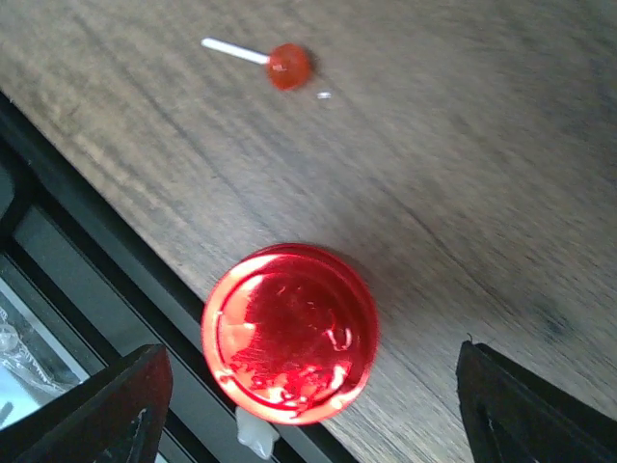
Q1. Report the depth value at the spot at x=399, y=285. [inches]
A1. approx. 5 inches

Q2. Distance from camera: which is greater, the spot at x=426, y=424 or the spot at x=85, y=407?
A2. the spot at x=426, y=424

Q3. What's the length of the vector from the spot at x=376, y=348 to the spot at x=85, y=407? [inches]
A3. approx. 4 inches

Q4. Can you tell how far the spot at x=427, y=251 is from the camera? [inches]
A4. approx. 5 inches

Q5. Looking at this photo, what's the depth of the spot at x=530, y=36? [inches]
A5. approx. 5 inches

